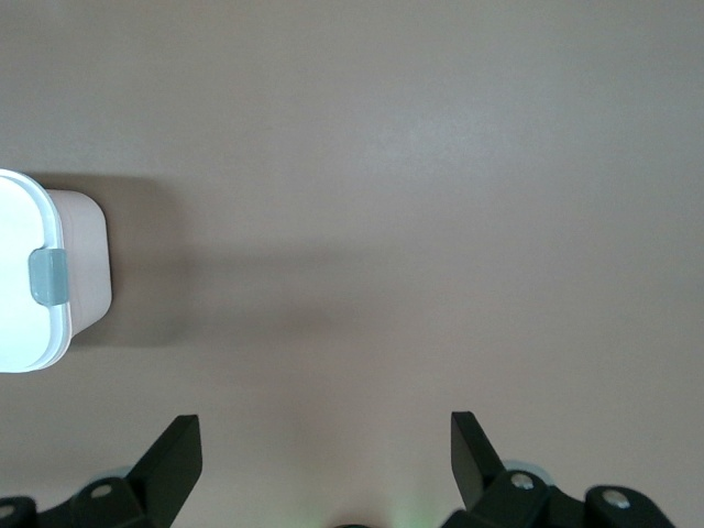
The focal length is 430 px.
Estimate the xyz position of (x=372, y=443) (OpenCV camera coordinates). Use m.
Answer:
(0.028, 0.283, 0.675)

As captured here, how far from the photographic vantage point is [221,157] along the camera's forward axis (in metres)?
0.603

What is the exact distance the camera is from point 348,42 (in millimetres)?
568

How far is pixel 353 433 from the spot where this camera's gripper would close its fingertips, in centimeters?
55.0

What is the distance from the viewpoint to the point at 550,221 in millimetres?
601

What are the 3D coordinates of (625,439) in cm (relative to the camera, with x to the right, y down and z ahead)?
(42.1, 27.0, 65.6)

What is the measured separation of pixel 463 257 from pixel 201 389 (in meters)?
0.453

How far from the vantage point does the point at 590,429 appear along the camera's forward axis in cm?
65.5

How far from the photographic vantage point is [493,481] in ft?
0.366

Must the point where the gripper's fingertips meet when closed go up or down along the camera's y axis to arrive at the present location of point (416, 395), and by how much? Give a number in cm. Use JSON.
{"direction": "down", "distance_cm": 14.1}

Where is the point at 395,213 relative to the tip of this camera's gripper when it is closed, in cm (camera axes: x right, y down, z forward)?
(6.9, -13.4, 44.4)

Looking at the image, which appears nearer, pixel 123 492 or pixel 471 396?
pixel 123 492

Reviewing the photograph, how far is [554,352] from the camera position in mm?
636

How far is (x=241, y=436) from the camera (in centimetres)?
68.2

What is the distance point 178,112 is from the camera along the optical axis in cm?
59.4

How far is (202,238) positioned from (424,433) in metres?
0.454

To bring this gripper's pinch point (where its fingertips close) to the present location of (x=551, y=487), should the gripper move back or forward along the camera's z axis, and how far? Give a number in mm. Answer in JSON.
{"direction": "back", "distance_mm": 57}

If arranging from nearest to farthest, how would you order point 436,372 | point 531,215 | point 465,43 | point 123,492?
1. point 123,492
2. point 465,43
3. point 531,215
4. point 436,372

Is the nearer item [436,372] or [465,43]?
[465,43]

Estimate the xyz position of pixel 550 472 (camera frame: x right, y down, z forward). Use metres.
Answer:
(0.312, 0.329, 0.671)

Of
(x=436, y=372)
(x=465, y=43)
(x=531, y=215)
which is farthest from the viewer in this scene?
(x=436, y=372)

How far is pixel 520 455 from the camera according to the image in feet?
2.193

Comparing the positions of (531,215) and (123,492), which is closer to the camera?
(123,492)

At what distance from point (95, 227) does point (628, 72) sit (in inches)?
29.68

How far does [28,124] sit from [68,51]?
0.121 meters

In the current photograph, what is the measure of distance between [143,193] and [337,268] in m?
0.303

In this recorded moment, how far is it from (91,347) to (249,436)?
28.5 cm
